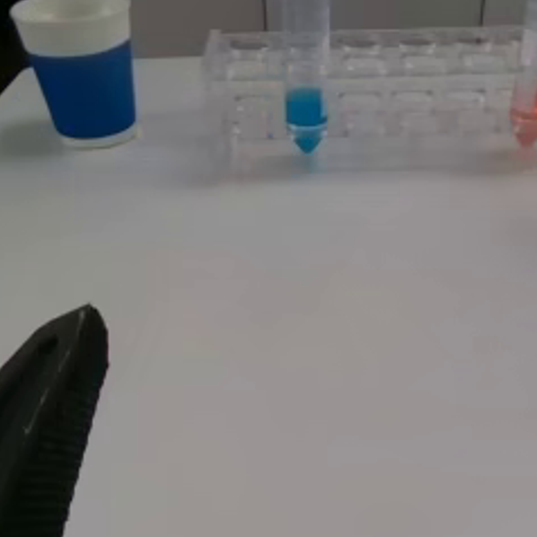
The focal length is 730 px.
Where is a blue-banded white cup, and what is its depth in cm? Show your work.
Location: (73, 23)
Edge pixels: (35, 71), (132, 66)
Size in the image = sqrt((132 - 35)^2 + (71 - 66)^2) = 97 px
Actual size: about 6.4 cm
Depth = focal length * actual size / size in the image = 730 * 6.4 / 97 = 48.2 cm
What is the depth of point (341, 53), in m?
0.479
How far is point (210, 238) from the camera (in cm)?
43.0
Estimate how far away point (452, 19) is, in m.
1.322
